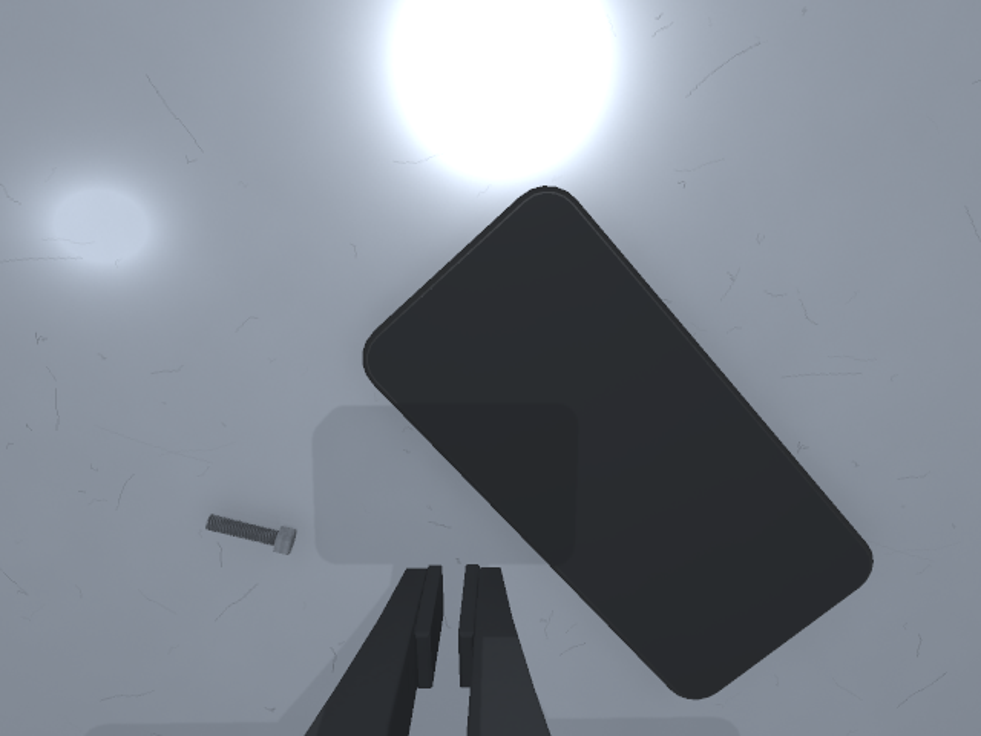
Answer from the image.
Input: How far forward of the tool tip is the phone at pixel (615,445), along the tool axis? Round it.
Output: 8 cm
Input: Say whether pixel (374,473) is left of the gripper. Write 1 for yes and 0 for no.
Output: 1
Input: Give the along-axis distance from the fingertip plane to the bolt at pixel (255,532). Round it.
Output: 8 cm
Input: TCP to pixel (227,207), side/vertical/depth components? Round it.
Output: Left 7 cm; up 7 cm; forward 8 cm
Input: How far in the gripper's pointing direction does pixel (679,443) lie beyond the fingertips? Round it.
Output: 8 cm
